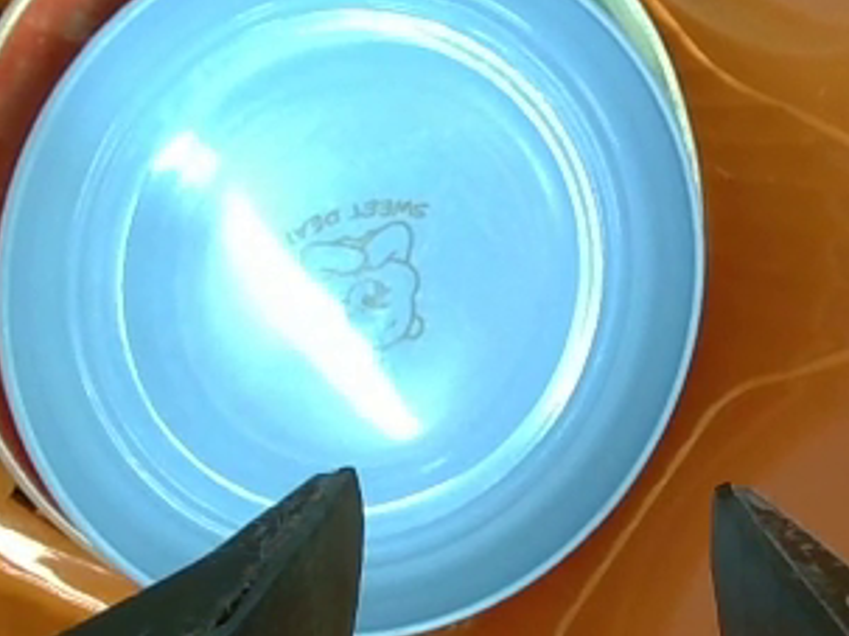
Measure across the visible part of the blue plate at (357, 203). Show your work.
Real size: about 19.7 cm
Edges: (14, 175), (687, 360)
Size in the image = sqrt((687 - 14)^2 + (360 - 175)^2) = 698 px
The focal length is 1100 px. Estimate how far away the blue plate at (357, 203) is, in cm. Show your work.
Distance = focal length * real size / size in the image = 1100 * 19.7 / 698 = 31.0 cm
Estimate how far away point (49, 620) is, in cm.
30.9
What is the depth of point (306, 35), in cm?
28.3
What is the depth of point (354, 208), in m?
0.308
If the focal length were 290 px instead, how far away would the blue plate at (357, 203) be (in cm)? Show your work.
Distance = focal length * real size / size in the image = 290 * 19.7 / 698 = 8.2 cm
